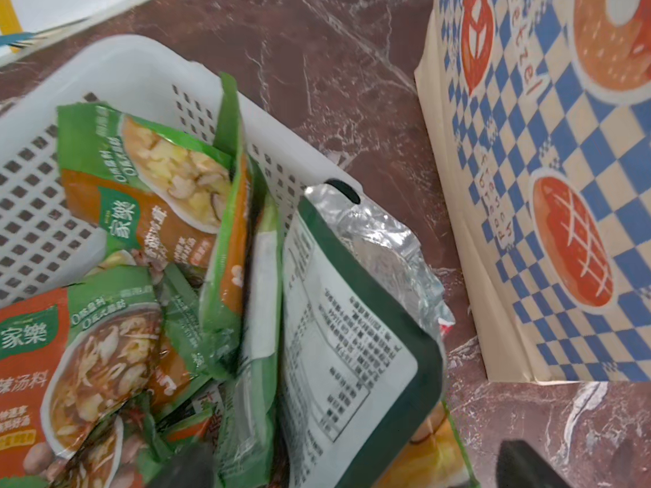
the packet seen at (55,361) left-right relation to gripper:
left
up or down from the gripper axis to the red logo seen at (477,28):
up
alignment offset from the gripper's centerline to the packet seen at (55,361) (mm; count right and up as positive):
-205, -101
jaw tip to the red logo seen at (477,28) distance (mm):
189
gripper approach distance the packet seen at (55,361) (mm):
138
